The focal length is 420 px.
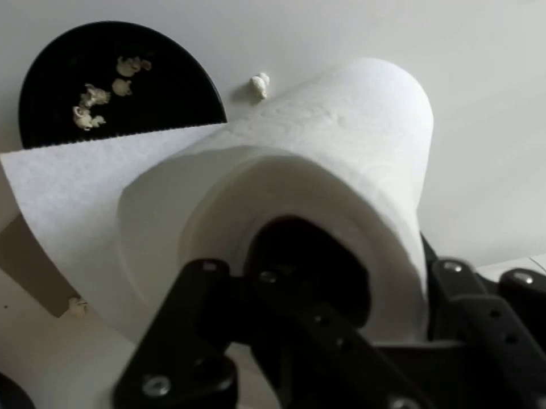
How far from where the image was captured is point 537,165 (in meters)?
0.40

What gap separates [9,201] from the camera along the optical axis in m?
0.45

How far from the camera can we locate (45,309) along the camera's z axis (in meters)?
0.48

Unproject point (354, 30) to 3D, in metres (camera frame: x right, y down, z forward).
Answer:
(0.075, -0.161, 0.381)

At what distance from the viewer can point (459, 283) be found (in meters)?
0.12

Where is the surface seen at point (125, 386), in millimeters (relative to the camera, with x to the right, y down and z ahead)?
(-28, 35, 82)

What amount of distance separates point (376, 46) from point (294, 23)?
7.8cm

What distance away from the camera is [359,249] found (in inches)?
5.60

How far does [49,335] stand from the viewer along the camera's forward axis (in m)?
0.49

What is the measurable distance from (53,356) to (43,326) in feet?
0.13

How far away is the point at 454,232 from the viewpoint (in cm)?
42.0

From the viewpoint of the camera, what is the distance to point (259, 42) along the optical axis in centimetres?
39.1

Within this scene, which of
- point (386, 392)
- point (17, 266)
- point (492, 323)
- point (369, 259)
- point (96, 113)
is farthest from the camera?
point (17, 266)

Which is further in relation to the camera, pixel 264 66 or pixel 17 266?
pixel 17 266

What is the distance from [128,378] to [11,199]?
1.448ft

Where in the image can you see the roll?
(362,114)

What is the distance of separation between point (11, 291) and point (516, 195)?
0.55m

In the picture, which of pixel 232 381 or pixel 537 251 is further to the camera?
pixel 537 251
